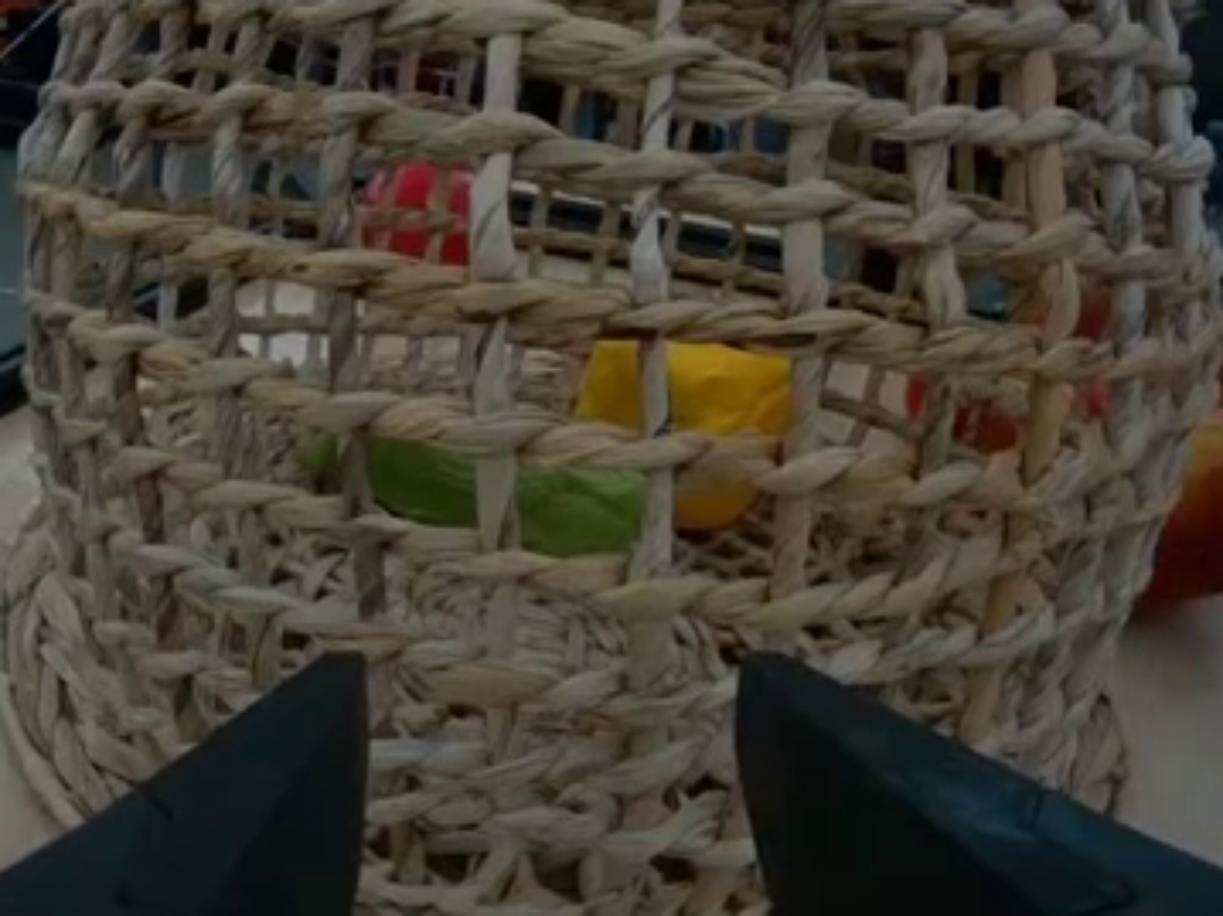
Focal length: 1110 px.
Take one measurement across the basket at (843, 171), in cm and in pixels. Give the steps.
Physical size: about 25.3 cm
Edges: (42, 481), (1177, 481)
Size in the image = 1177 - 42 = 1135 px
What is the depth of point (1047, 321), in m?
0.200
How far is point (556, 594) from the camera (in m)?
0.195
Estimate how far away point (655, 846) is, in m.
0.212
